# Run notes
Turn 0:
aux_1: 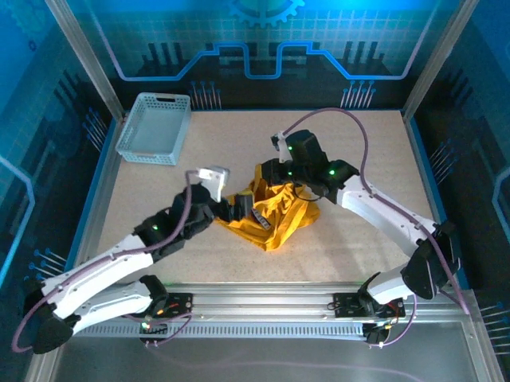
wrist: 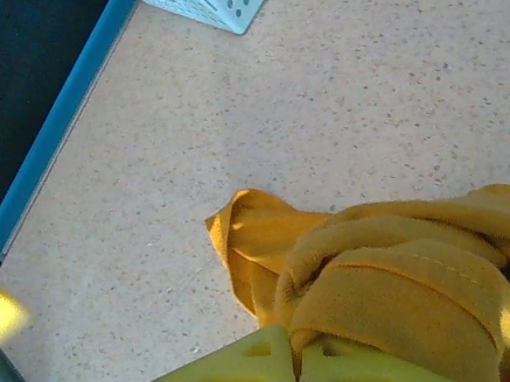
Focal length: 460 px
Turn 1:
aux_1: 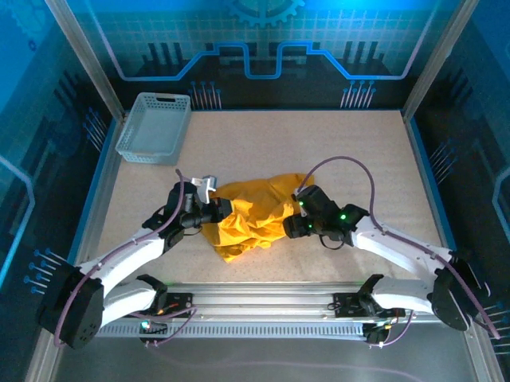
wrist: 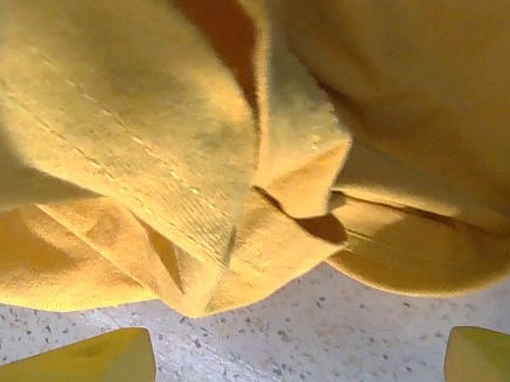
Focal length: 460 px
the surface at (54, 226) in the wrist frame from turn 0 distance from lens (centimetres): 56.0
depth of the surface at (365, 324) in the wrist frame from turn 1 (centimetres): 18.0
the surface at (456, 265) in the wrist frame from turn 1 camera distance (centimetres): 15.6
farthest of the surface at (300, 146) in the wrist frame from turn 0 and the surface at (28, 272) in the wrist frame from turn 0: surface at (28, 272) in the wrist frame from turn 0
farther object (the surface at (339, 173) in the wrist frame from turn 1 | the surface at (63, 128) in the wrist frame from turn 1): surface at (339, 173) in the wrist frame from turn 1
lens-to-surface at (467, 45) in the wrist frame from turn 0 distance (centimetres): 33.6
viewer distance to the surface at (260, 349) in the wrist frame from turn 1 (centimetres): 18.9
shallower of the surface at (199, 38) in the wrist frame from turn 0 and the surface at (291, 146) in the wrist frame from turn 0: surface at (291, 146) in the wrist frame from turn 0
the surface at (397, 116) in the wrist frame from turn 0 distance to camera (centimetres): 35.1
